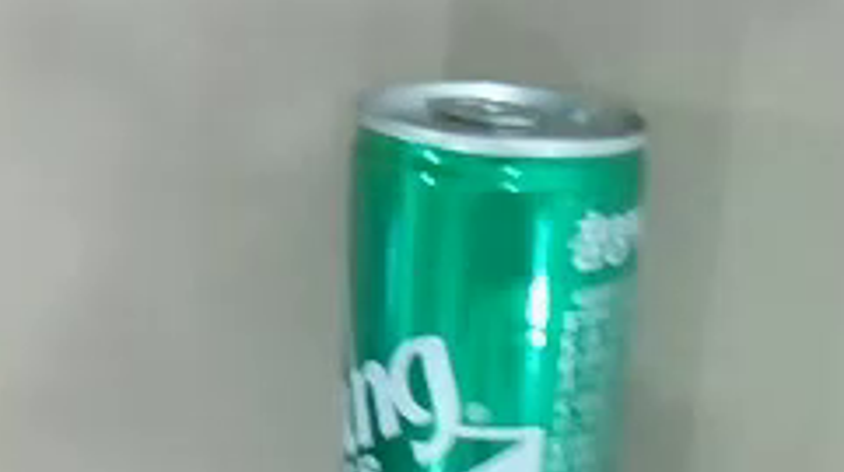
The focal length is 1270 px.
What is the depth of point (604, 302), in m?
0.213
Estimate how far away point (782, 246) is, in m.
0.241
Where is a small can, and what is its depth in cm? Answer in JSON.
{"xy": [495, 190], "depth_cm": 20.1}
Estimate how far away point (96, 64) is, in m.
0.264
